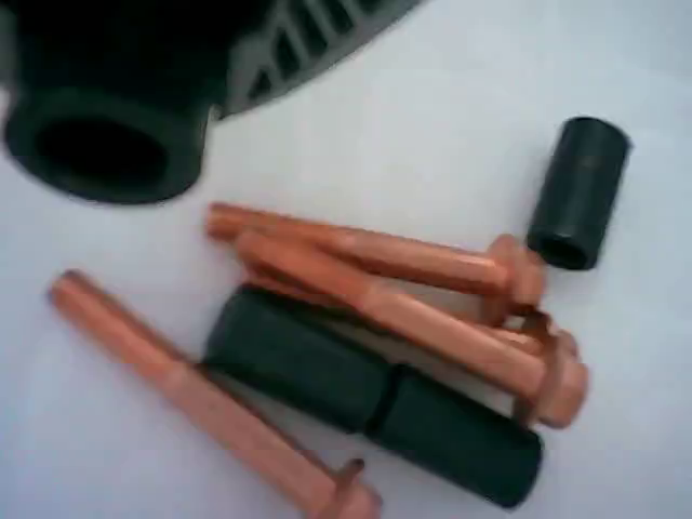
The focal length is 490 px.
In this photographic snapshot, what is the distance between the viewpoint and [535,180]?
0.729ft

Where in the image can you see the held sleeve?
(103, 140)

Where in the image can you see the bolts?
(390,292)

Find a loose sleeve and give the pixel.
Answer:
(581, 191)

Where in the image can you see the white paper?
(434,96)

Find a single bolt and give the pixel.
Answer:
(205, 406)
